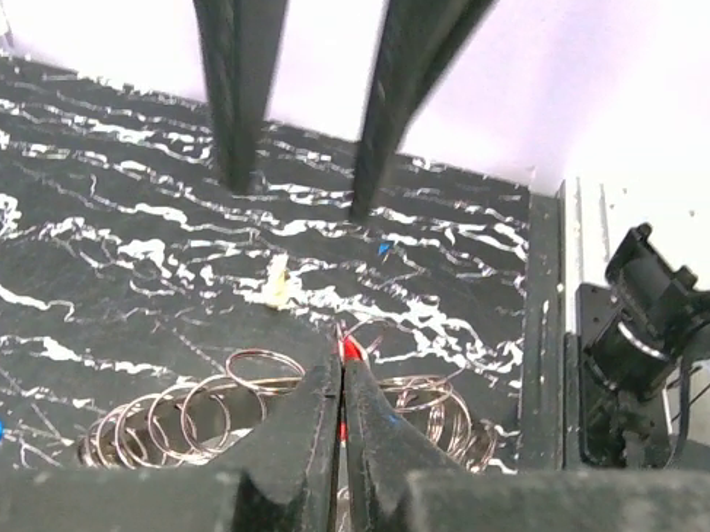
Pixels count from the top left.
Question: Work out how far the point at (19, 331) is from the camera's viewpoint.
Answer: 43.5cm

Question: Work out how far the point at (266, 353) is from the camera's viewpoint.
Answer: 45.4cm

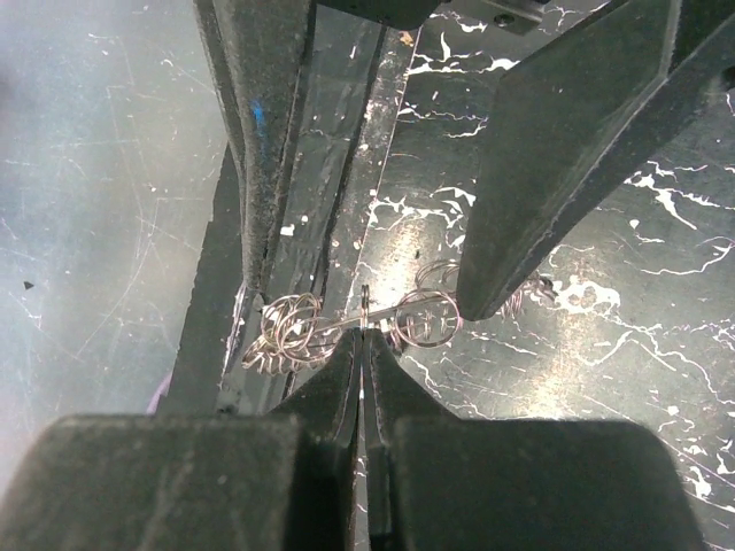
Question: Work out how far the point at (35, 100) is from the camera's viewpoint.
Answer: 49.6cm

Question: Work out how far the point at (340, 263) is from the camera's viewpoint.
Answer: 39.7cm

